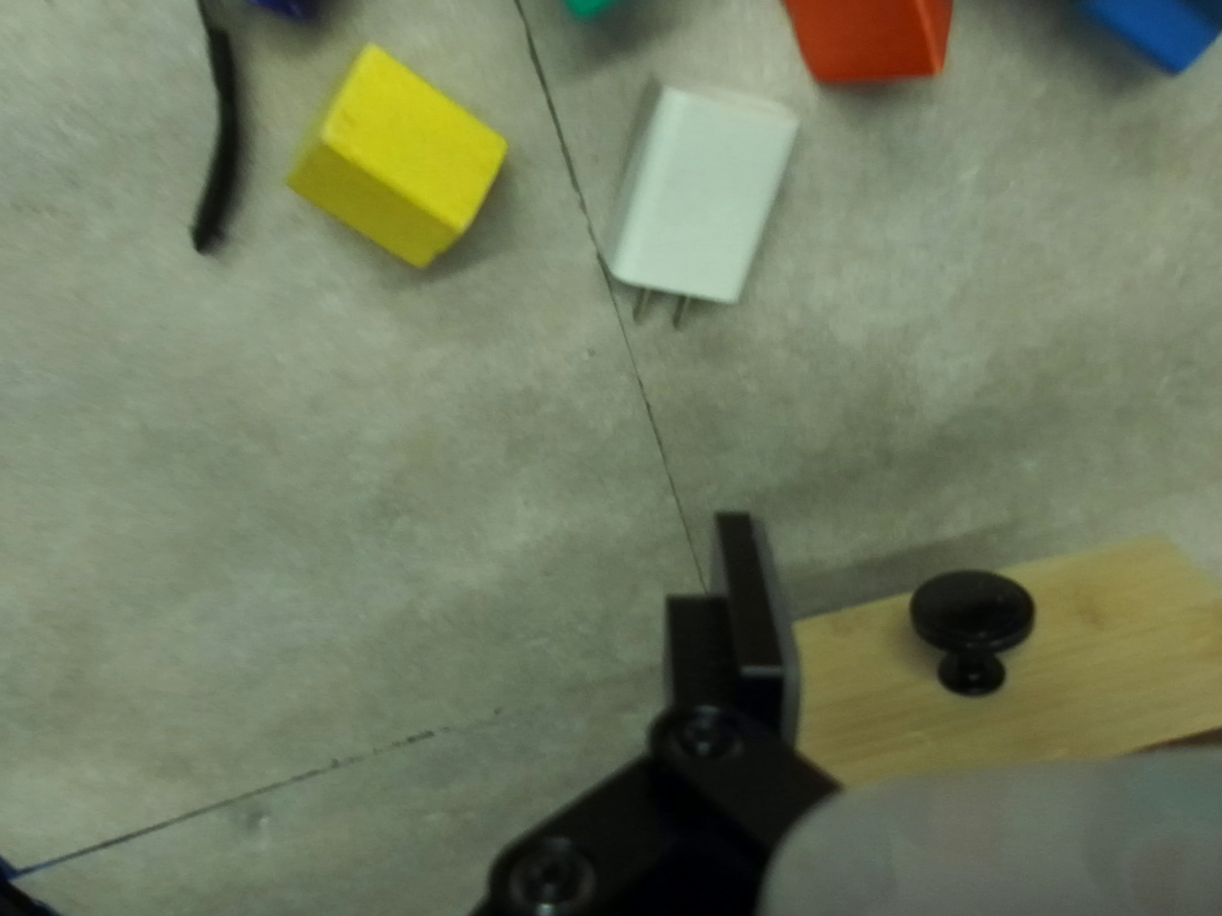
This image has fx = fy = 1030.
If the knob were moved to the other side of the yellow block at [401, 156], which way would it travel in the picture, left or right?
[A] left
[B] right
[A]
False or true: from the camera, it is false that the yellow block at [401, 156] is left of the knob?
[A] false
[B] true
[A]
